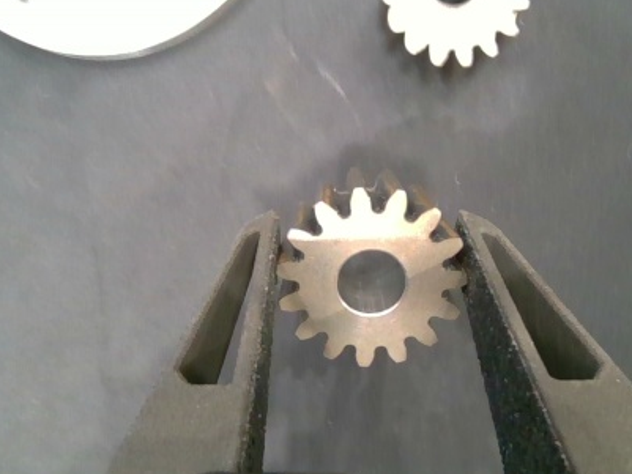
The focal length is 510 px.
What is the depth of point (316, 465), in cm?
19.6
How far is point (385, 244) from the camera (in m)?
0.11
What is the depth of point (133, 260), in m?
0.19
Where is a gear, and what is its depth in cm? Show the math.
Location: (457, 5)
Edges: (388, 17), (516, 17)
Apparent span = 516 - 388 = 128 px
Actual span ≈ 3.6 cm
Depth = focal length × actual span / apparent span = 510 × 3.6 / 128 = 14.3 cm
